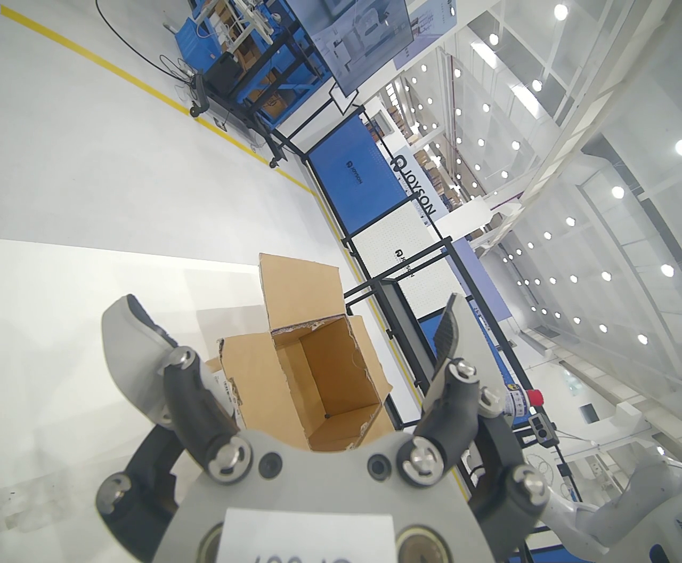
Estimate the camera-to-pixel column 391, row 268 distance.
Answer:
I'd estimate 113 cm.
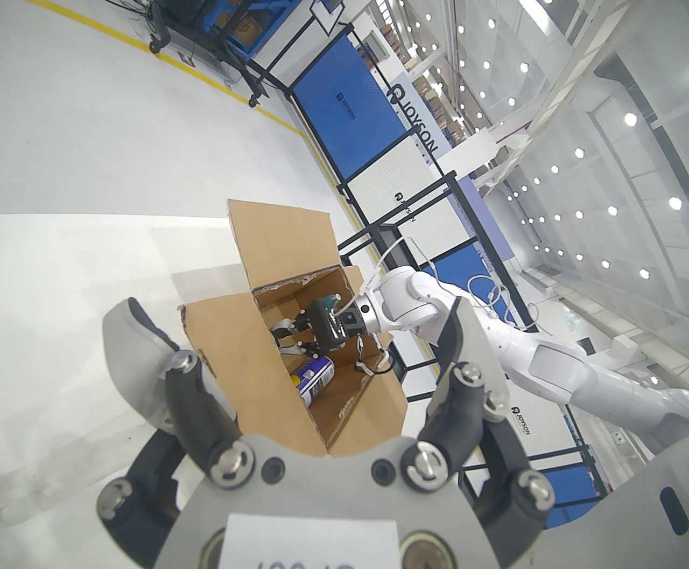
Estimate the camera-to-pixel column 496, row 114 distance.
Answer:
I'd estimate 451 cm.
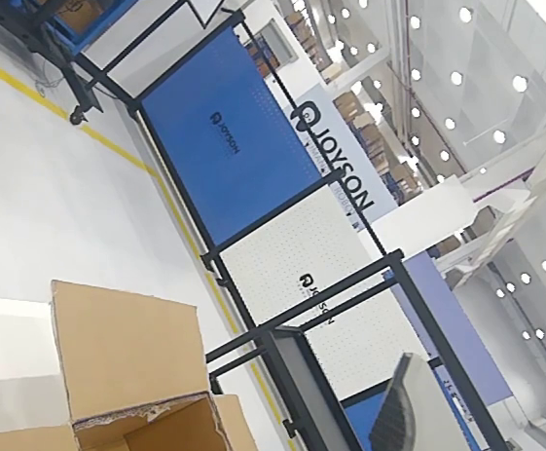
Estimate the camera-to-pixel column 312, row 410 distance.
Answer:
I'd estimate 112 cm.
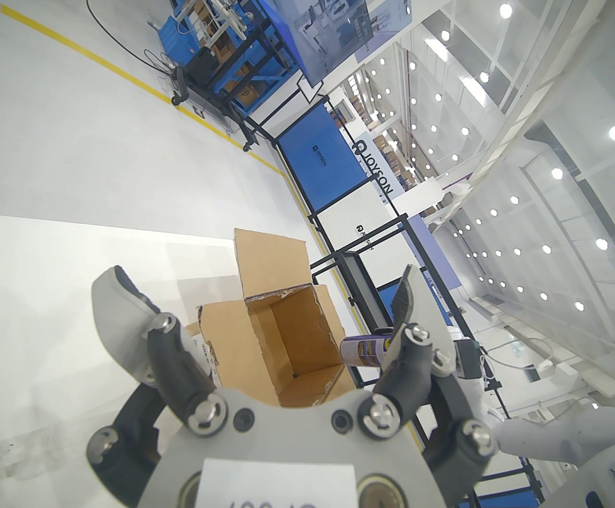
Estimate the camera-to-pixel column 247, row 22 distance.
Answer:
I'd estimate 230 cm.
